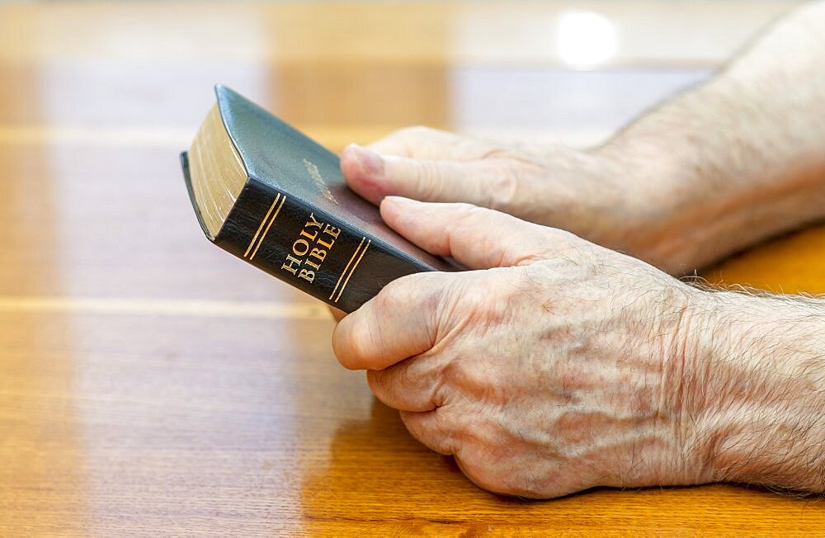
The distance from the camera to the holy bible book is 0.496 metres.
